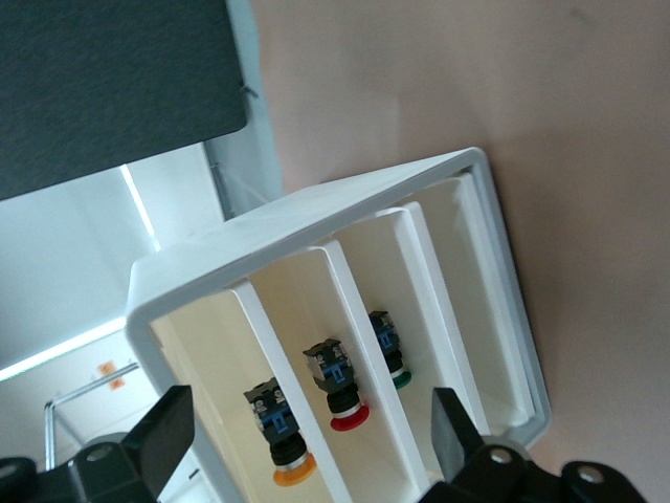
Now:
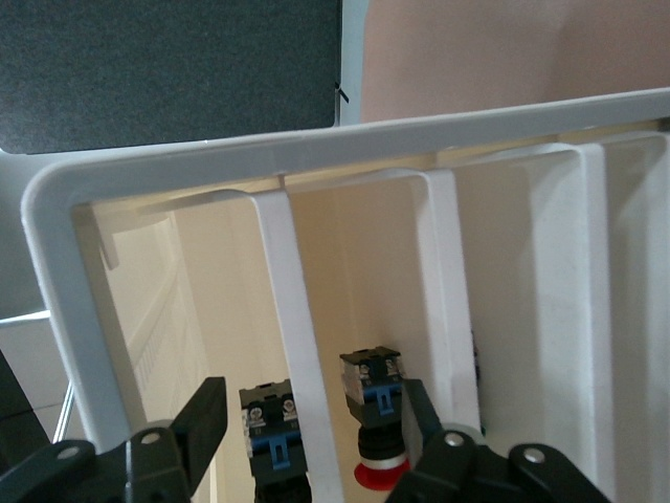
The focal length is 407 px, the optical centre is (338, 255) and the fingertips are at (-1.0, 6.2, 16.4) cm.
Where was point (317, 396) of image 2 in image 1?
[294, 383]
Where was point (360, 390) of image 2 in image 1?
[320, 371]
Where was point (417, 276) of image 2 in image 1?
[335, 297]
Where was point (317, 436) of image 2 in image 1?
[300, 407]
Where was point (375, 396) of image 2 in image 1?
[331, 373]
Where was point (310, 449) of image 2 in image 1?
[298, 415]
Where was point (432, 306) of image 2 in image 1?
[348, 314]
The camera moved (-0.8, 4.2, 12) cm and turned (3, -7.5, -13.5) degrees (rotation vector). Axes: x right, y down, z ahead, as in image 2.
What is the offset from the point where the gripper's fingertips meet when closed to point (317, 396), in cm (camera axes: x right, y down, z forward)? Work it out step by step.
In image 1: (294, 383)
Lens distortion: small
Without the rotation = (294, 383) rotated by (-3, 7.5, 13.5) degrees = (315, 397)
Disparity in x = 315 - 317 = -2 px, too small to triangulate
Depth ~ 15.1 cm
Right of the camera = (x - centre x) * depth / focal length = (317 - 338) * 15.1 / 407 = -0.8 cm
Down from the camera = (y - centre y) * depth / focal length = (396 - 255) * 15.1 / 407 = 5.2 cm
From the fingertips = (right, down, depth) - fingertips = (-0.8, 5.2, 15.1) - (-1.0, 6.2, 16.4) = (0.2, -1.0, -1.3) cm
Would closing now pinch that exact spot? maybe
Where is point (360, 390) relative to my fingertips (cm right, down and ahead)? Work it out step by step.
In image 1: (320, 371)
Lens distortion: small
Without the rotation = (320, 371) rotated by (-3, 7.5, 13.5) degrees = (343, 393)
Disparity in x = 343 - 360 = -17 px
Pixels from centre = 343 - 338 = 5 px
Depth = (focal length * move right - pixels from centre * move ahead) / disparity = (407 * (-0.8) - 5 * 12) / (-17) = (-325.6 - 60) / (-17) = -385.6 / (-17) = 22.7 cm
Right of the camera = (x - centre x) * depth / focal length = (360 - 338) * 22.7 / 407 = 1.2 cm
Down from the camera = (y - centre y) * depth / focal length = (390 - 255) * 22.7 / 407 = 7.5 cm
From the fingertips = (right, down, depth) - fingertips = (1.2, 7.5, 22.7) - (-1.0, 6.2, 16.4) = (2.2, 1.3, 6.3) cm
Would closing now pinch that exact spot? no
